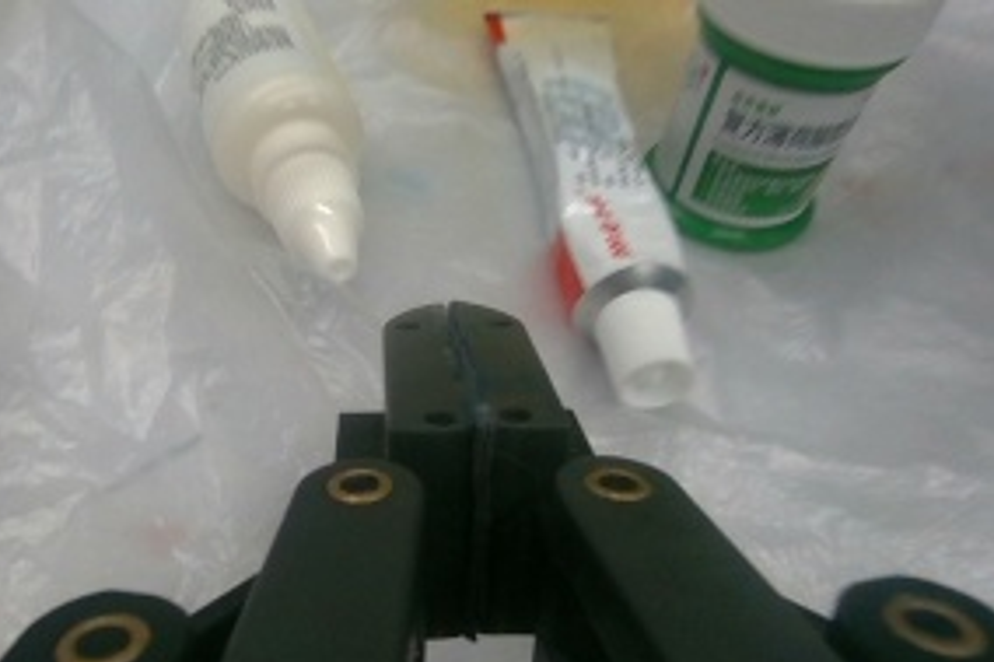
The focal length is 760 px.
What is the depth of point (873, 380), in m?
0.143
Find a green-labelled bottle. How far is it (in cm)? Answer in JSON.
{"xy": [771, 117], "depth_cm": 13.9}
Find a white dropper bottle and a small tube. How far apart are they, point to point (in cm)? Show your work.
White dropper bottle: pixel (267, 117), depth: about 13.4 cm
Small tube: pixel (600, 218), depth: about 14.4 cm
Gap across the image: about 6.3 cm
Depth gap = 14.4 - 13.4 = 1.0 cm
Distance = sqrt(gap across the image^2 + depth gap^2) = sqrt(6.3^2 + 1.0^2) = 6.4 cm
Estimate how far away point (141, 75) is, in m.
0.177
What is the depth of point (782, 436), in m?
0.135
